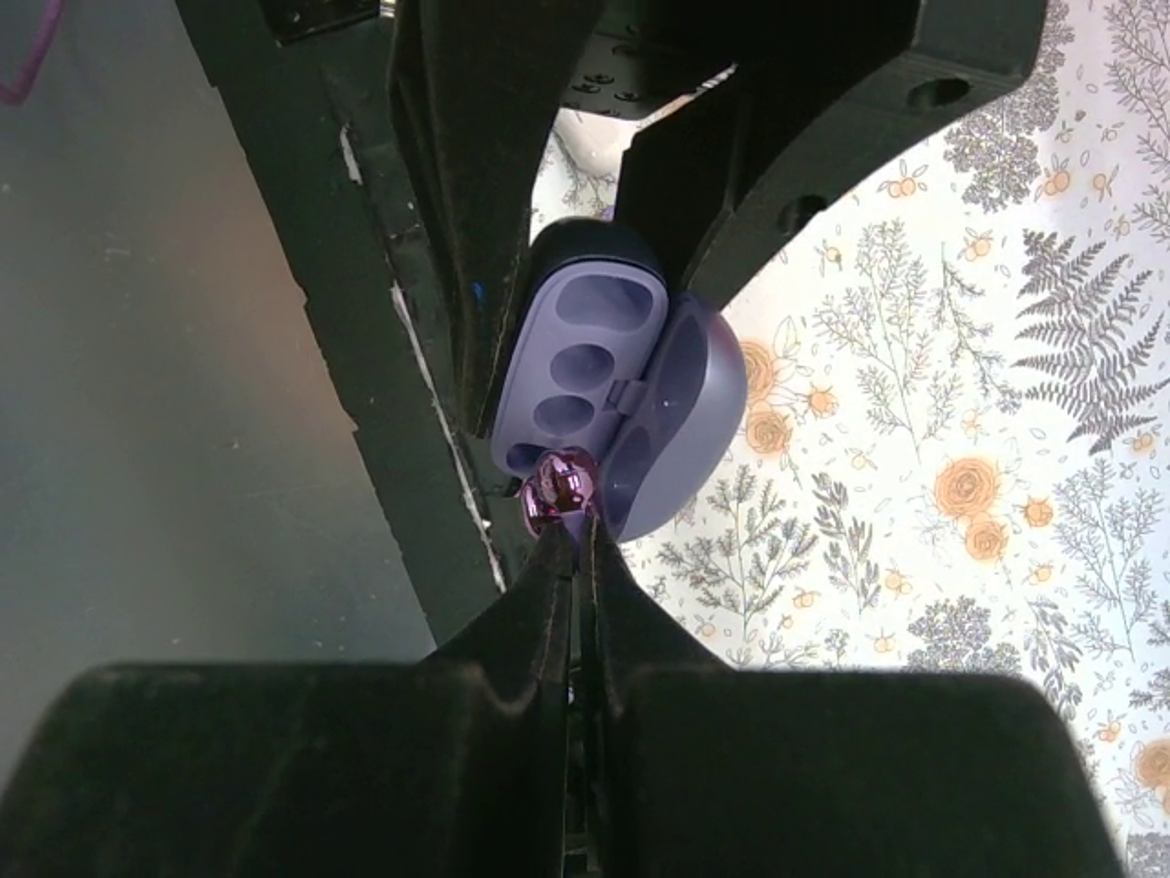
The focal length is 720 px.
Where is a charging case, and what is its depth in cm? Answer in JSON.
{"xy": [627, 374], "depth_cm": 15.1}
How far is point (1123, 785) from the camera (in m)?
0.532
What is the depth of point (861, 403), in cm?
45.4
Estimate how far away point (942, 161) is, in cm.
42.3
